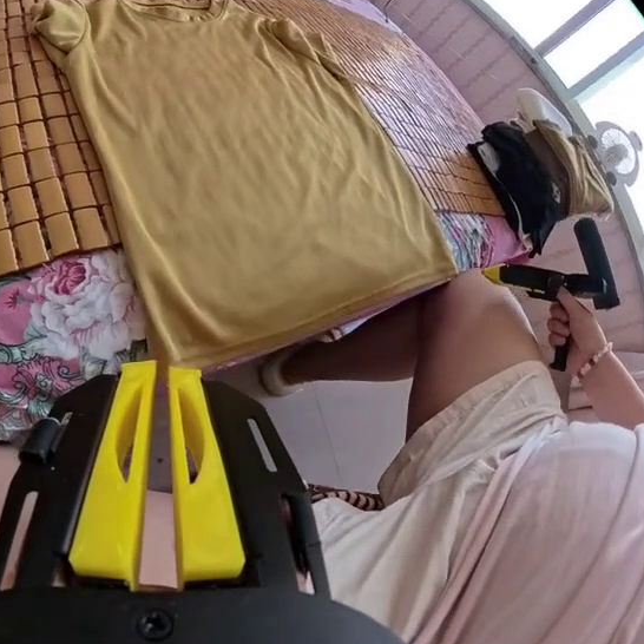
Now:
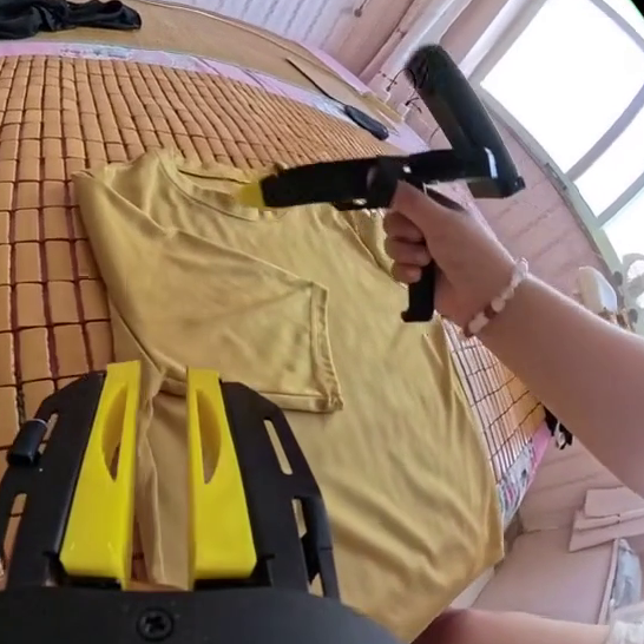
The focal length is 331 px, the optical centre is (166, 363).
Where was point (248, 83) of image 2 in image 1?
out of view
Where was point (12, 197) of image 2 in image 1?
[6, 25]
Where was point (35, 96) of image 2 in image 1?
out of view
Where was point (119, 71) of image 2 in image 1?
out of view
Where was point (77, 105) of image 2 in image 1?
out of view
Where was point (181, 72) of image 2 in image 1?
out of view
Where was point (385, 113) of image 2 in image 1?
out of view
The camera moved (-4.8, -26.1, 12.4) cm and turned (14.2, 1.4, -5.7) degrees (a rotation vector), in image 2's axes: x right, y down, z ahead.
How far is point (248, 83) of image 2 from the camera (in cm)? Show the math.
In image 1: out of view, so can't triangulate
Depth ≈ 56.5 cm
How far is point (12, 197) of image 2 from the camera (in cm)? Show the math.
In image 1: (6, 25)
Lens distortion: too large to triangulate
Depth ≈ 26.3 cm
